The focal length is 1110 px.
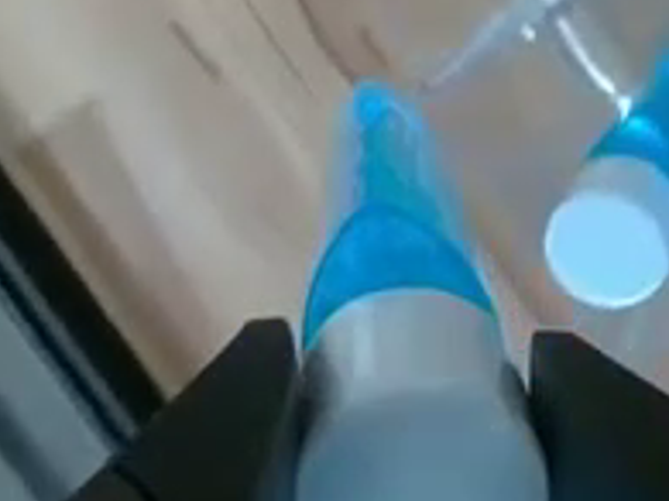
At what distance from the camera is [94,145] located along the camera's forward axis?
0.354m

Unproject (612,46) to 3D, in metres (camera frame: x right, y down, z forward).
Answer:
(0.070, -0.051, 0.278)

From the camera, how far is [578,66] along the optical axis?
0.931 feet

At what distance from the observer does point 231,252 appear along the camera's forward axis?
35.1 centimetres

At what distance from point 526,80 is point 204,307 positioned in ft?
0.441

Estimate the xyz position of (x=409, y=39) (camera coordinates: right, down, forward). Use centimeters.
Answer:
(2.0, -5.7, 29.8)

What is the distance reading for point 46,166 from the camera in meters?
0.364

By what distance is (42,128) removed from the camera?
35.9 centimetres

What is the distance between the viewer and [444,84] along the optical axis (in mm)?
299

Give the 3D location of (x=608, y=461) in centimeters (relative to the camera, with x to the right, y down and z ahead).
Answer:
(2.0, 1.5, 8.1)

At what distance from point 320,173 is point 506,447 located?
0.781 feet

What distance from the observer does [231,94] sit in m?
0.327

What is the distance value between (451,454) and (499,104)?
0.215m

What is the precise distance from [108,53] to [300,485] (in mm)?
267

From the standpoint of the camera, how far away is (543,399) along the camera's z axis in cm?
9.5

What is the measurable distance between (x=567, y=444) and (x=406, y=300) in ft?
0.073

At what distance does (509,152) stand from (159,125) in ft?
0.360

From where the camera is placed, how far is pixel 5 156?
0.369 meters
